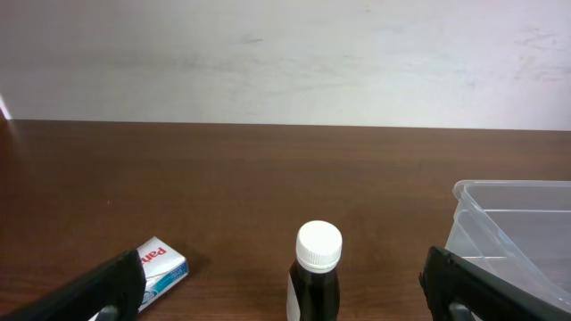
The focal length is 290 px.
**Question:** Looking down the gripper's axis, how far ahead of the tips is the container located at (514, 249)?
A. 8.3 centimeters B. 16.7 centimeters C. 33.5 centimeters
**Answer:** A.

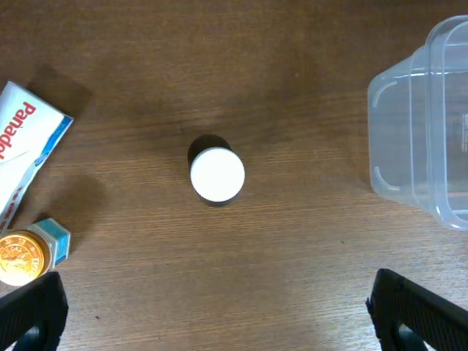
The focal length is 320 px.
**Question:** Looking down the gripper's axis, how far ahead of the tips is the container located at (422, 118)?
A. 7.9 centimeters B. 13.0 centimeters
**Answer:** B.

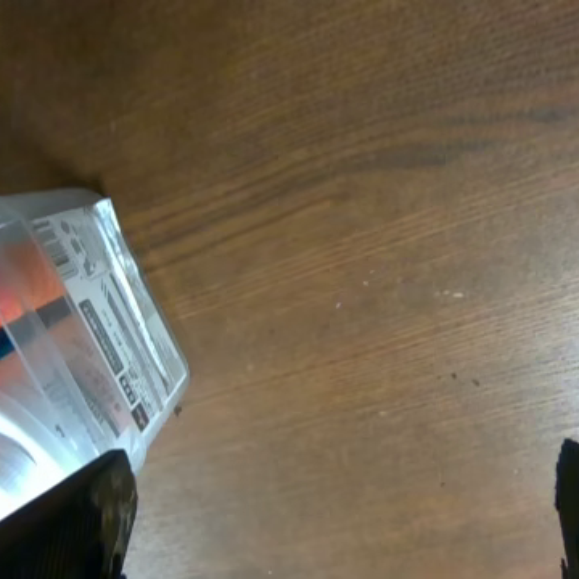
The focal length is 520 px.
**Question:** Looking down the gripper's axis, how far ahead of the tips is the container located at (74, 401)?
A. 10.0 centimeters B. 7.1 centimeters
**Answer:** B.

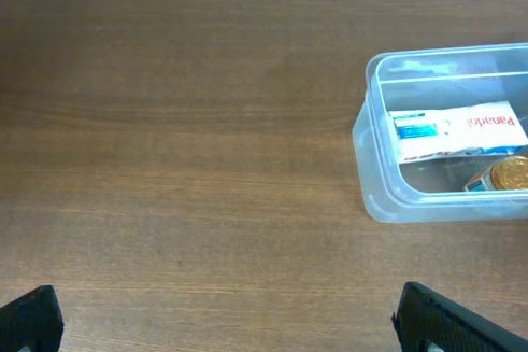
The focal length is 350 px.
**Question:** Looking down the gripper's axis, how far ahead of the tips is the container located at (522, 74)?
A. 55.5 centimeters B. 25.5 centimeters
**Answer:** B.

